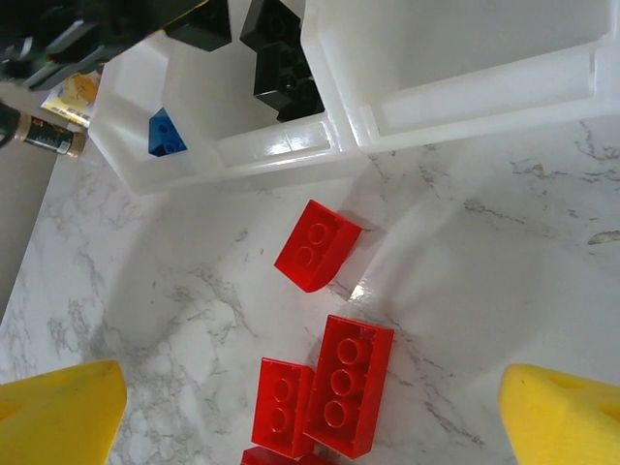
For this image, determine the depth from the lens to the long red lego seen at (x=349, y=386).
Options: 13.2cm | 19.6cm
19.6cm
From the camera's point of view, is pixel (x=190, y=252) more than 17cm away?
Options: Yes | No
Yes
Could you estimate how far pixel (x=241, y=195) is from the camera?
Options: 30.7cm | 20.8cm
30.7cm
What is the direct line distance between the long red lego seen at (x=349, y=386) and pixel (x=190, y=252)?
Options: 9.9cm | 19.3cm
19.3cm
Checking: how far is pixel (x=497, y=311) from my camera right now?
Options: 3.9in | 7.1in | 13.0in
7.1in
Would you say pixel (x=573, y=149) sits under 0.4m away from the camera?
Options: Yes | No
Yes
